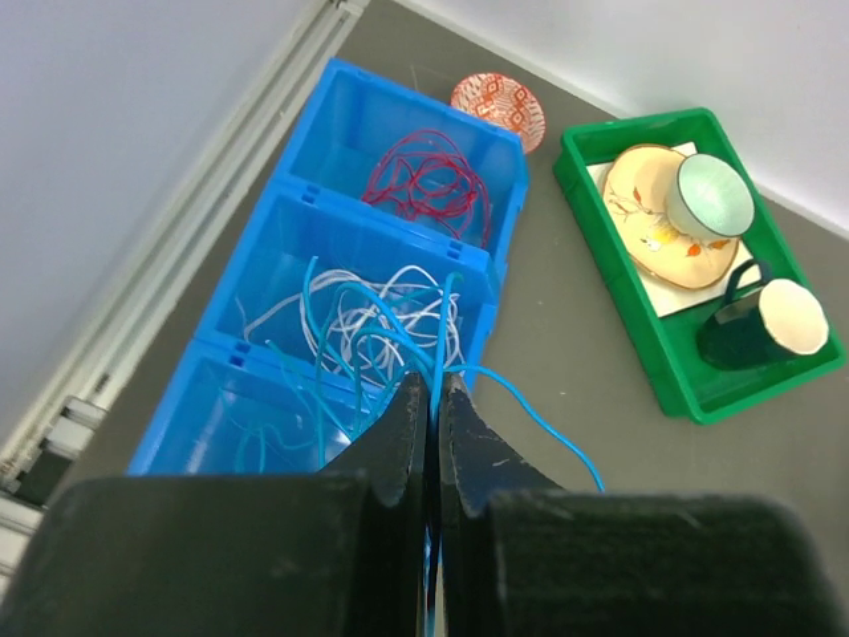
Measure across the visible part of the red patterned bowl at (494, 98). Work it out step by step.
Physical size ≈ 11.6 cm
Opposite edges: (463, 80), (545, 132)
Size in the image = √((545 - 463)² + (132 - 80)²) = 97 px
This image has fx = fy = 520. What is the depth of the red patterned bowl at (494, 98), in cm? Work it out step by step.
Distance = focal length · physical size / size in the image = 520 · 11.6 / 97 = 62.2 cm
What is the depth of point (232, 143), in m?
0.602
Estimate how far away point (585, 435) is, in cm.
56.2
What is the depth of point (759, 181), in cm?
77.0
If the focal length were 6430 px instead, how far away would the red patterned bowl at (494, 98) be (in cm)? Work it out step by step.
Distance = focal length · physical size / size in the image = 6430 · 11.6 / 97 = 768.9 cm
